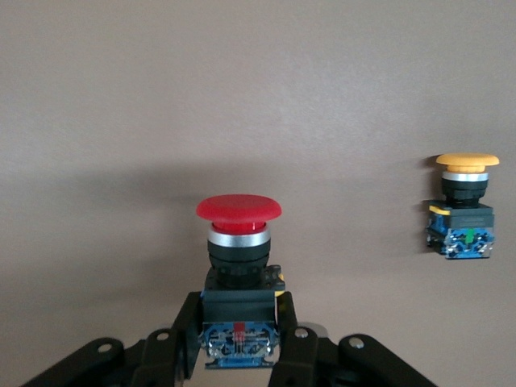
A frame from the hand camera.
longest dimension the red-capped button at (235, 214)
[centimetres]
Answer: 3.6
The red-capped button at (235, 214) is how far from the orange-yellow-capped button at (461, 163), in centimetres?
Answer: 18.0
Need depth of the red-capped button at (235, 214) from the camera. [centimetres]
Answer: 12.9
